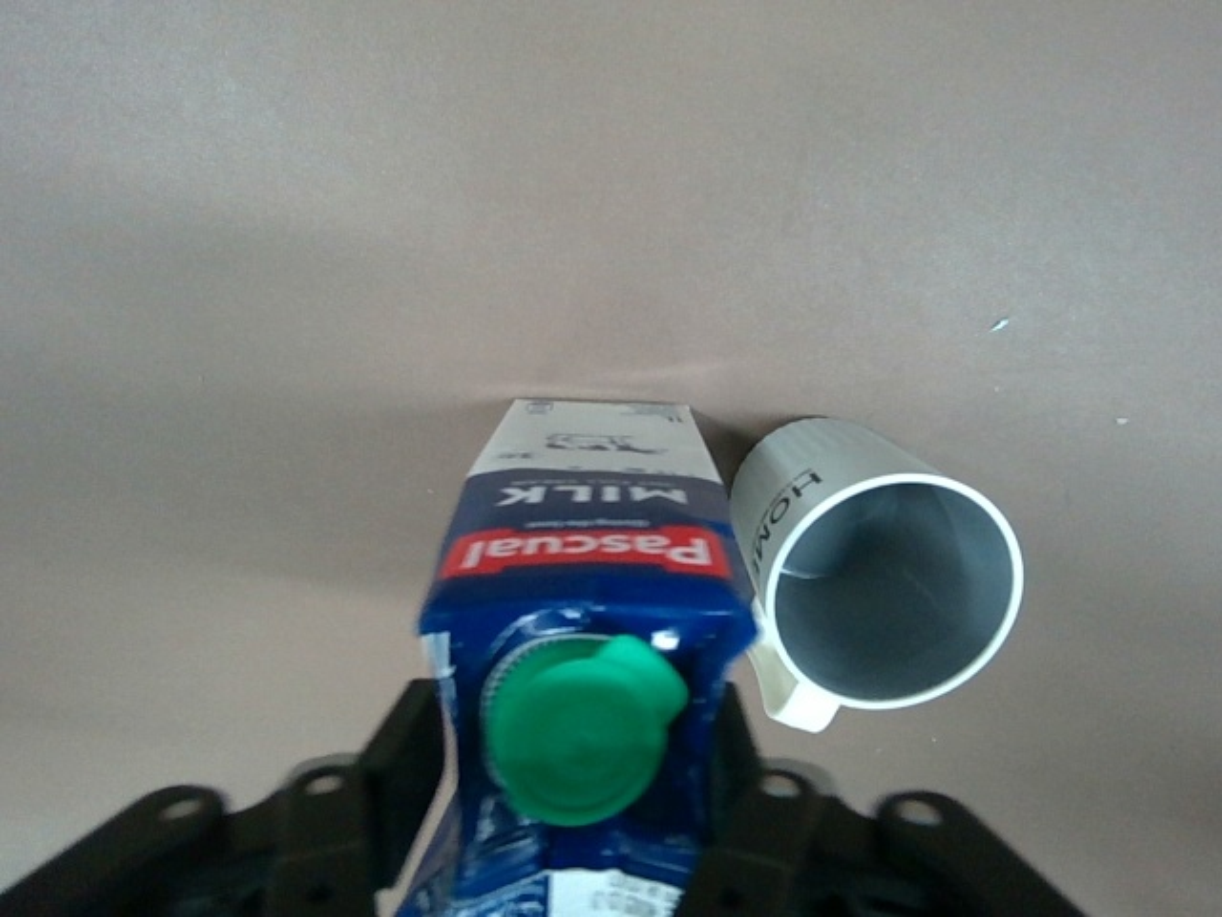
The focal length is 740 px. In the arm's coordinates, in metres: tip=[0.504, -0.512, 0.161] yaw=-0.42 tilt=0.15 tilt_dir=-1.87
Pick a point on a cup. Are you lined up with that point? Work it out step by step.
Cup: pixel (884, 564)
Spot straight below the gripper: (570, 746)
Offset right in the image ~ 0.124 m
Offset up in the image ~ -0.015 m (measured parallel to the ground, though from here the point appears above the landing spot)
Image right, in the arm's axes = (cos(yaw), sin(yaw)) = (cos(-0.42), sin(-0.42)) = (0.913, -0.408)
Image up, in the arm's axes = (-sin(yaw), cos(yaw)) = (0.408, 0.913)
Move = offset right * image right + offset up * image up = 0.124 * (0.913, -0.408) + (-0.015) * (0.408, 0.913) = (0.107, -0.064) m
Goal = tip + move = (0.504, -0.512) + (0.107, -0.064) = (0.611, -0.576) m
Distance to move = sqrt(0.107**2 + (-0.064)**2) = 0.125 m
Lined up (within 0.02 m)? 0.125 >= 0.02, so no
